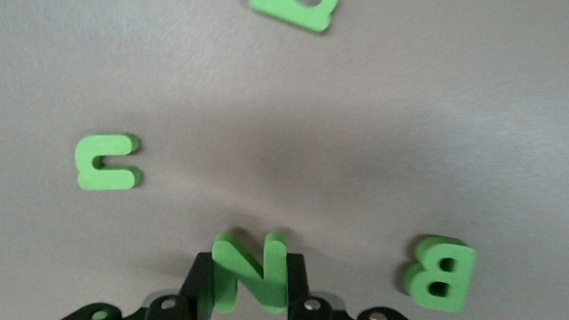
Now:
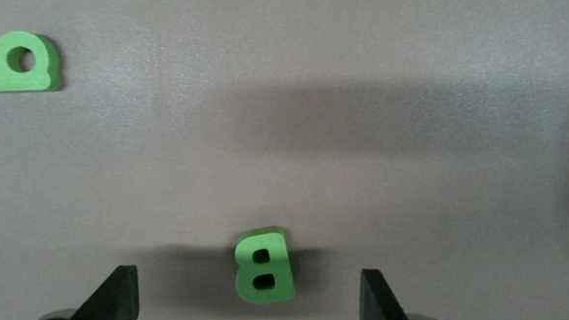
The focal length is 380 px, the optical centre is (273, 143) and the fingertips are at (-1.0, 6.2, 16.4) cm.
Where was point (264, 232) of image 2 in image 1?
[456, 243]
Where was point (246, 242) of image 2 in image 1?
[439, 247]
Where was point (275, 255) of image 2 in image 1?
[461, 268]
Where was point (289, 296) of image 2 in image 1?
[454, 309]
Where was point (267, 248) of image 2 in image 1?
[456, 259]
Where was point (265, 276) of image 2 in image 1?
[441, 283]
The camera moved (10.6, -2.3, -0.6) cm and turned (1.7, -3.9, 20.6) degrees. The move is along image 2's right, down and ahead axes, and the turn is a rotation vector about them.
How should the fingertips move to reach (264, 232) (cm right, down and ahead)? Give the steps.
Same point in image 1: (456, 243)
Lens distortion: small
Corrected for the turn = (456, 243) rotated by (-1.7, 3.9, -20.6) degrees = (517, 180)
Disparity in x = 517 - 264 = 253 px
Pixels from centre = 517 - 273 = 244 px
Depth = (focal length × move right - pixels from centre × move ahead) / disparity = (380 × 10.6 - 244 × (-0.6)) / 253 = (4028 - (-146.4)) / 253 = 4174.4 / 253 = 16.5 cm
Right of the camera = (x - centre x) × depth / focal length = (264 - 273) × 16.5 / 380 = -0.4 cm
Down from the camera = (y - centre y) × depth / focal length = (232 - 143) × 16.5 / 380 = 3.9 cm
From the fingertips = (right, down, depth) - fingertips = (-0.4, 3.9, 16.5) - (-1.0, 6.2, 16.4) = (0.6, -2.3, 0.1) cm
Between the fingers? no
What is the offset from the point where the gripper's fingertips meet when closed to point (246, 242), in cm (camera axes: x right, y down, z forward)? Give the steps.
Same point in image 1: (439, 247)
Lens distortion: small
Corrected for the turn = (439, 247) rotated by (-1.7, 3.9, -20.6) degrees = (501, 190)
Disparity in x = 501 - 246 = 255 px
Pixels from centre = 501 - 273 = 228 px
Depth = (focal length × move right - pixels from centre × move ahead) / disparity = (380 × 10.6 - 228 × (-0.6)) / 255 = (4028 - (-136.8)) / 255 = 4164.8 / 255 = 16.3 cm
Right of the camera = (x - centre x) × depth / focal length = (246 - 273) × 16.3 / 380 = -1.2 cm
Down from the camera = (y - centre y) × depth / focal length = (242 - 143) × 16.3 / 380 = 4.2 cm
From the fingertips = (right, down, depth) - fingertips = (-1.2, 4.2, 16.3) - (-1.0, 6.2, 16.4) = (-0.2, -2.0, -0.1) cm
Between the fingers? no
